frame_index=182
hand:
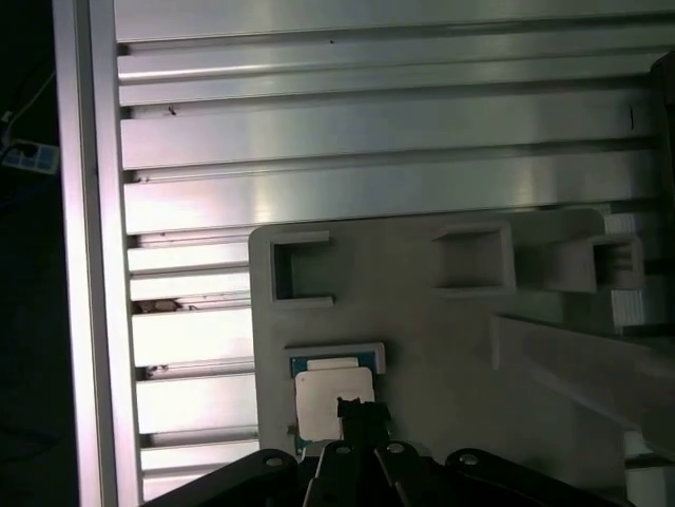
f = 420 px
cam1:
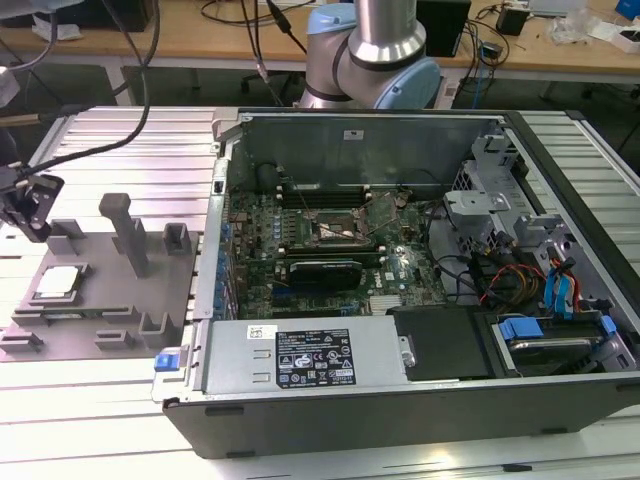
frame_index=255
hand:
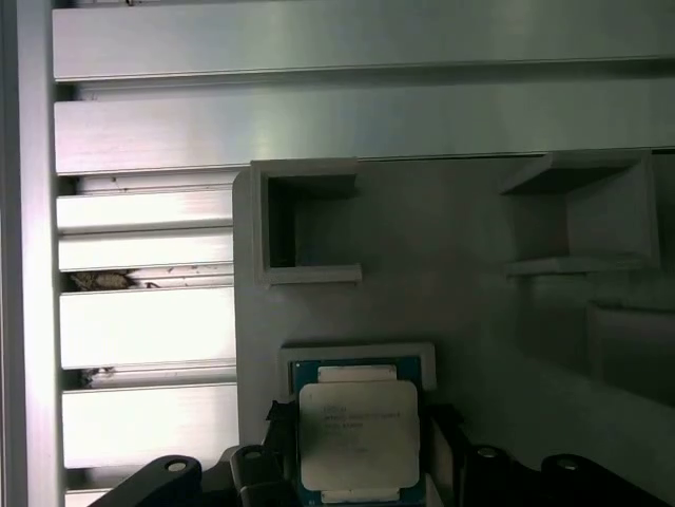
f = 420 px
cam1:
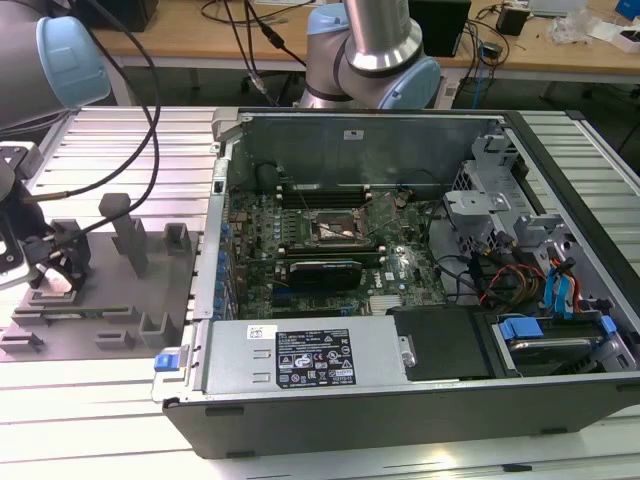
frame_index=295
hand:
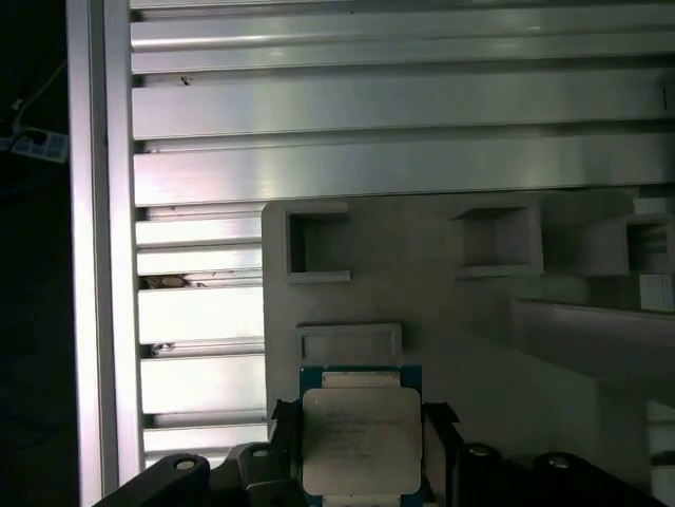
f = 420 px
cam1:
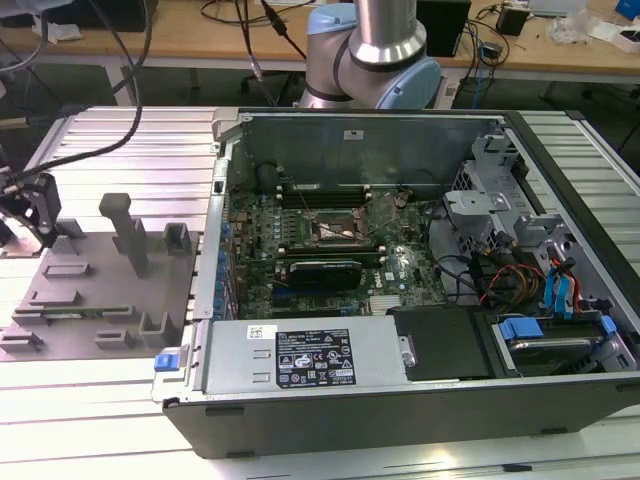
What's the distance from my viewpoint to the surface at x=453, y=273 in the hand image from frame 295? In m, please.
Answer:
Depth: 0.238 m.
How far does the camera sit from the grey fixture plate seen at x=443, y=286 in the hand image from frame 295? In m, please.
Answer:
Approximately 0.237 m.
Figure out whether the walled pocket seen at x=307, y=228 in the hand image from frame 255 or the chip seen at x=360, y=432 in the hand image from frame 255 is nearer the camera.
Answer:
The chip is the nearer one.
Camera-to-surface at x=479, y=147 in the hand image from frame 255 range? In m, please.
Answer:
It's 0.174 m away.
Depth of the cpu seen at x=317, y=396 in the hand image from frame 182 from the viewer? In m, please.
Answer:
Somewhere near 0.230 m.
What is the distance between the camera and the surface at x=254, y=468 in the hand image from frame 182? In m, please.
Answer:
0.101 m.
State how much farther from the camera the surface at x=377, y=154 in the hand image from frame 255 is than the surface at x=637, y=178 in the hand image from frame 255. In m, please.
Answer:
About 0.043 m.
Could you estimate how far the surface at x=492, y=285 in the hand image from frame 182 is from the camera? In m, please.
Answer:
Roughly 0.222 m from the viewpoint.
